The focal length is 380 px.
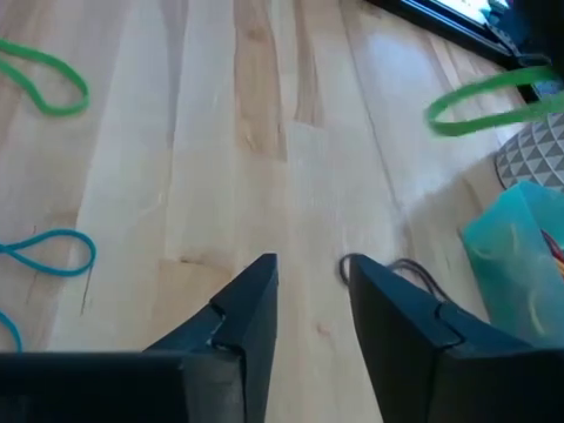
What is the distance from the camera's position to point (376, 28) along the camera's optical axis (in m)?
0.495

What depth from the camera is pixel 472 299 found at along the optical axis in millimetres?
310

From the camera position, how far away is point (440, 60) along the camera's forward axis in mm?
535

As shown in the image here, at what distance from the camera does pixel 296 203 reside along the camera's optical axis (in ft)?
0.914

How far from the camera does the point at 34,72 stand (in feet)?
0.780

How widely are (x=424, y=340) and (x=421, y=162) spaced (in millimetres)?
342

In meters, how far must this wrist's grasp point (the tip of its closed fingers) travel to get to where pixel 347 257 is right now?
0.168

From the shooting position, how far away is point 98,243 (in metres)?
0.202

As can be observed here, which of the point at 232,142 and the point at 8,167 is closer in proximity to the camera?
the point at 8,167

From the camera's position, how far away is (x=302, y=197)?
0.284 metres

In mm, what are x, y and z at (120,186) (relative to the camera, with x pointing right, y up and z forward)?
(-94, 15, 225)

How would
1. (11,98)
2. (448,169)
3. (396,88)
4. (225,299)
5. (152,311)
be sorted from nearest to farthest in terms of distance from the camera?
(225,299) → (152,311) → (11,98) → (448,169) → (396,88)

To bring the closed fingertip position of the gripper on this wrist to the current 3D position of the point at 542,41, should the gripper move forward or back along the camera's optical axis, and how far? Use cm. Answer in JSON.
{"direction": "forward", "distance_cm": 4.0}

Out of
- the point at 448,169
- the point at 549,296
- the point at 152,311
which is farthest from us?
the point at 448,169

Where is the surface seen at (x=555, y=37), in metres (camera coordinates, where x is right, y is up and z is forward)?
(0.105, 0.067, 0.144)

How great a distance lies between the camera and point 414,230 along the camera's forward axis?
1.051 ft

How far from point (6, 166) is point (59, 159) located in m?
0.025

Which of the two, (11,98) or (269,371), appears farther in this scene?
(11,98)

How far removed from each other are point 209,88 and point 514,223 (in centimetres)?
26.0

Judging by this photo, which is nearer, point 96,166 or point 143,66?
point 96,166

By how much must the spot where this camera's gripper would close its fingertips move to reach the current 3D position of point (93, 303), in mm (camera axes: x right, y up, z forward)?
(-103, -27, 78)

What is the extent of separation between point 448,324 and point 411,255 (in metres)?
0.250

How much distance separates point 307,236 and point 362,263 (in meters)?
0.168

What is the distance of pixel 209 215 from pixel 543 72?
7.32 inches

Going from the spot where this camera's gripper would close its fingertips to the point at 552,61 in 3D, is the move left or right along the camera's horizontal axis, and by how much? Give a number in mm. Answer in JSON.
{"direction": "right", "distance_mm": 94}

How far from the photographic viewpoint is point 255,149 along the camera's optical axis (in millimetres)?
288

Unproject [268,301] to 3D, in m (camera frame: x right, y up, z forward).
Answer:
(-0.003, -0.019, 0.083)
